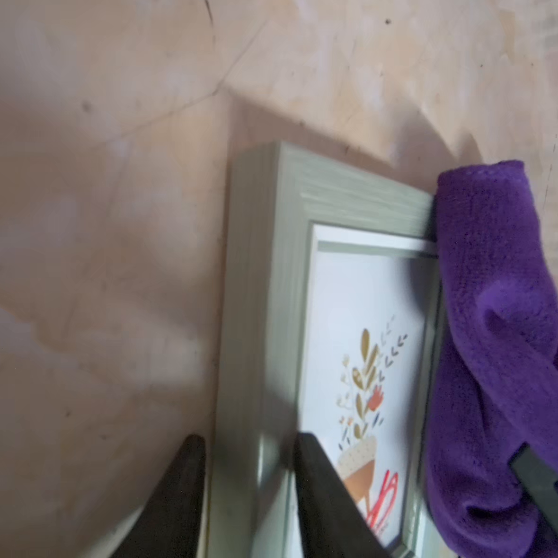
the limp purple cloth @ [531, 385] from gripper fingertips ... 11.1 centimetres
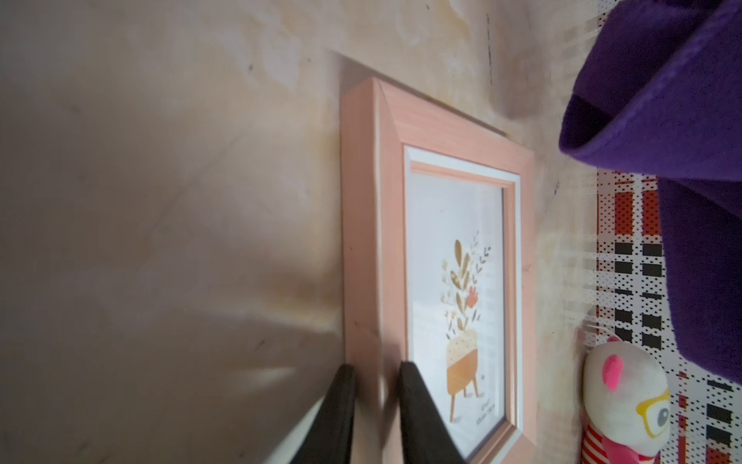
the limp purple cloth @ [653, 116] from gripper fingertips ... 15.3 centimetres
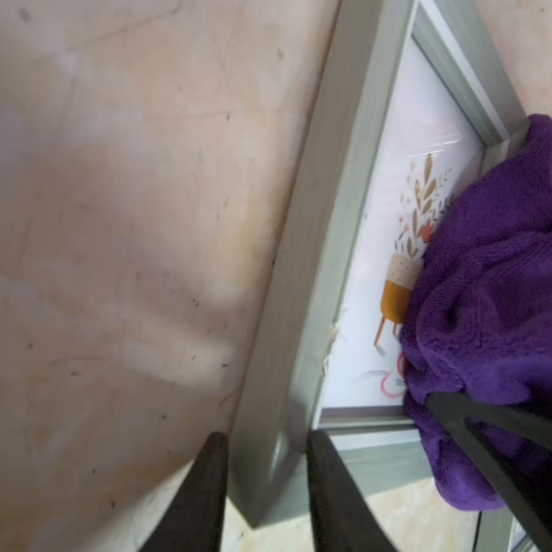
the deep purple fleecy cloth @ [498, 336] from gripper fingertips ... 9.3 centimetres
